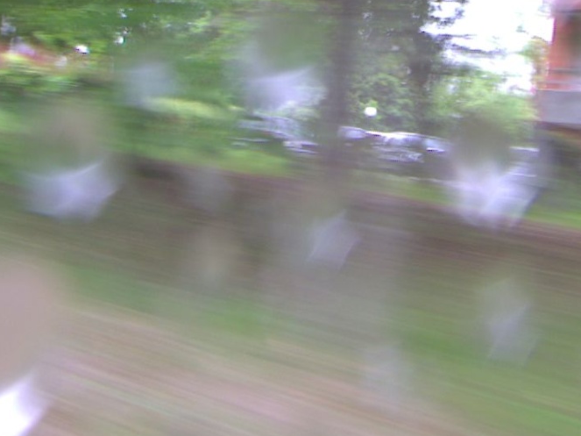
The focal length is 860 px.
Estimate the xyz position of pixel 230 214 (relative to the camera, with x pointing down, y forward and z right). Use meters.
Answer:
(-0.04, 7.87, -0.54)

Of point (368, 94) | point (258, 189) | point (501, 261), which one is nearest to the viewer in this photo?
point (368, 94)

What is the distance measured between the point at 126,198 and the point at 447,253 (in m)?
3.32

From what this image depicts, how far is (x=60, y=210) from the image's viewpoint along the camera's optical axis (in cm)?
783

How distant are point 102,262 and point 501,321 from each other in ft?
8.67

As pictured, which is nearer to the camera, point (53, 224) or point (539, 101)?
point (53, 224)

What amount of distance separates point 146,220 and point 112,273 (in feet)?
6.42

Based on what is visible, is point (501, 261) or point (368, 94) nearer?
point (368, 94)

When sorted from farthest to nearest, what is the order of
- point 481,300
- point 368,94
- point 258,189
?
point 258,189 > point 481,300 > point 368,94

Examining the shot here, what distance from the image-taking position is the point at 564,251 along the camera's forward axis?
24.6 feet

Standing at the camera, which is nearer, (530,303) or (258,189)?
(530,303)

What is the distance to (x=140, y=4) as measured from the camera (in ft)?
16.8

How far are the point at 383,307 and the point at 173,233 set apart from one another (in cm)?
234

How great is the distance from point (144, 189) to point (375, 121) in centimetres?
535

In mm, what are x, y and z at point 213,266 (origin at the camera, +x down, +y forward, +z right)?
(318, 6157, -535)

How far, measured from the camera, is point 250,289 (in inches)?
219

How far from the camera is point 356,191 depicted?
379 cm

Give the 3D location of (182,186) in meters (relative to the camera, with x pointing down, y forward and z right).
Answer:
(-0.34, 9.42, -1.15)

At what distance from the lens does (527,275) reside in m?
6.23

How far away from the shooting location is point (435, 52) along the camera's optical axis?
4.75 metres

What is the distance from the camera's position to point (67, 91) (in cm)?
2082

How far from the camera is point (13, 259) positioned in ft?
19.2

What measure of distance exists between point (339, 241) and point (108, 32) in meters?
1.97
